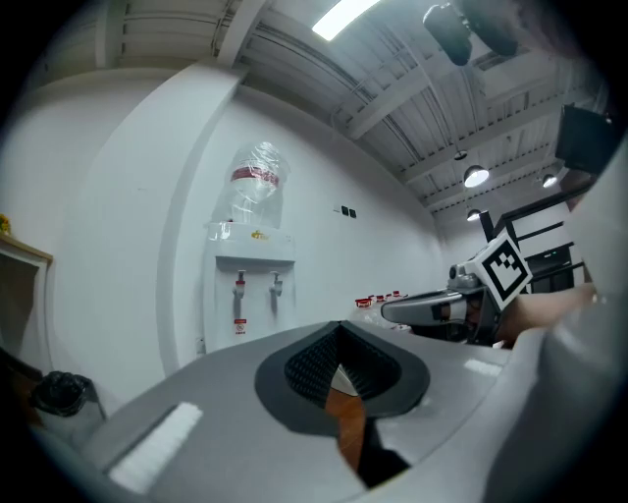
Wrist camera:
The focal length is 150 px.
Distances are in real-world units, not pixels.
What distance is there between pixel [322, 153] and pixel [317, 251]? Around 118 cm.
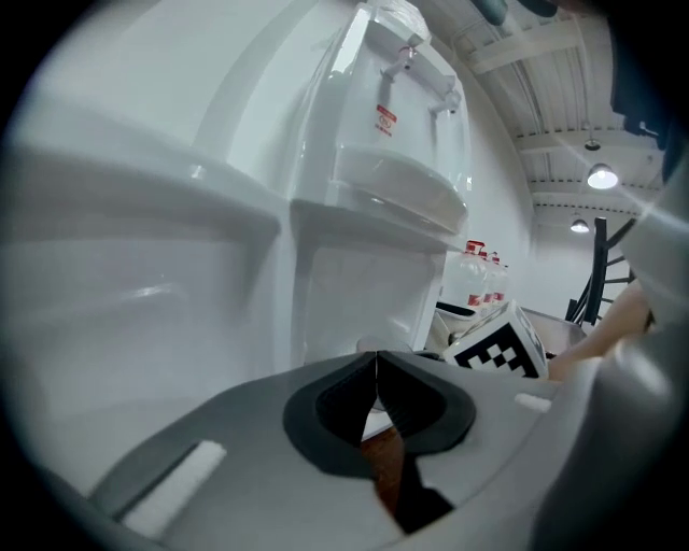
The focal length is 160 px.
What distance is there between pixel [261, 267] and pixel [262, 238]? Around 2 cm.
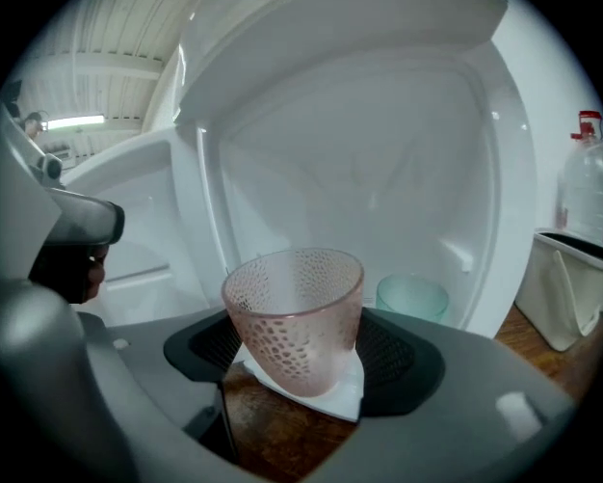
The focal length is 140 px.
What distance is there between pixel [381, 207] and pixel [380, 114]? Around 15 cm.
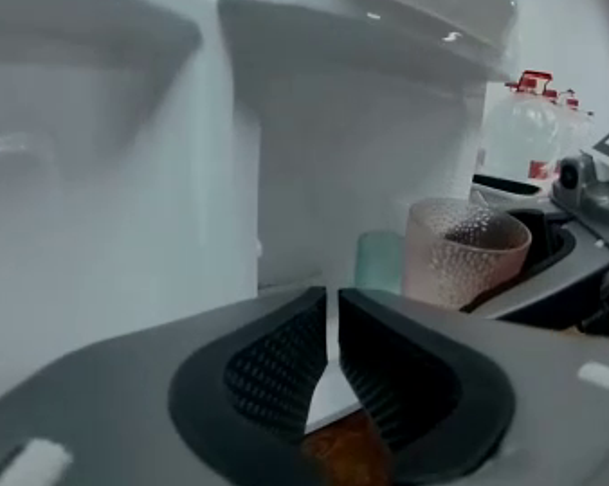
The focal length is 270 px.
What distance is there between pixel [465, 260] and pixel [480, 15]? Around 17 cm.
